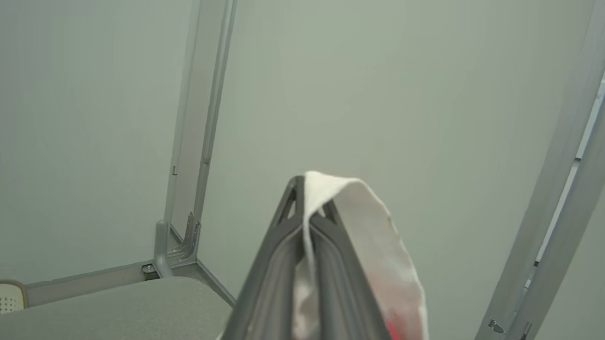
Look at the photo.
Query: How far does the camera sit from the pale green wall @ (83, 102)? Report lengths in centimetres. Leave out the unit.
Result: 73.9
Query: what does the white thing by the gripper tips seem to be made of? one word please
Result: fabric
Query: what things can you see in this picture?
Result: there's a grey gripper, a piece of white cloth with a bit of red, pale wall panels with metal frames, a grey rounded surface and part of a beige thing with holes or dots.
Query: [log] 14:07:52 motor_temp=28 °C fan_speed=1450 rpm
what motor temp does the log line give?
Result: the log line gives a motor temp of 28 °c.
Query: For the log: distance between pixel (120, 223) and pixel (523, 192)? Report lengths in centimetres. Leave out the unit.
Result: 110.9
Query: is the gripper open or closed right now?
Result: closed, pinching something
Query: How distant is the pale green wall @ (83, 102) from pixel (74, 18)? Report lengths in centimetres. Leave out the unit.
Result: 22.2
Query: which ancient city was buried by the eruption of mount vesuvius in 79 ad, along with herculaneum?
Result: it was pompeii, a roman city near modern naples.
